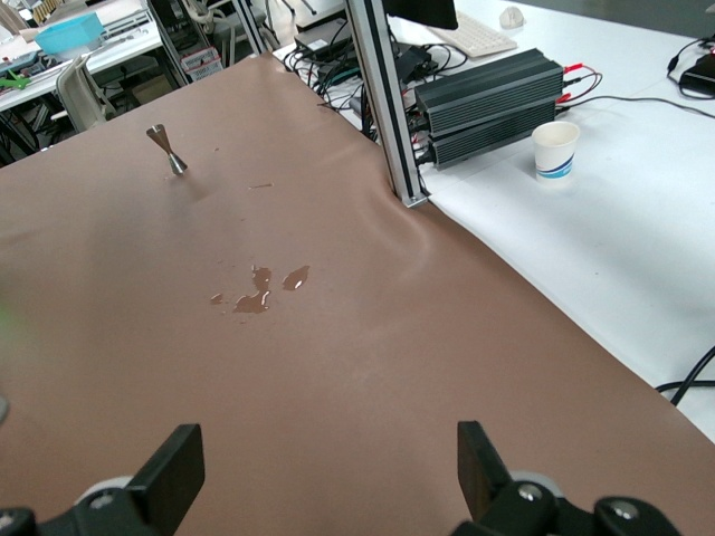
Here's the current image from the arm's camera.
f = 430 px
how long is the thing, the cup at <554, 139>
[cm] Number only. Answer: 9.6
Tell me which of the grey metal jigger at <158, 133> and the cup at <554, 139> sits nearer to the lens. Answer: cup
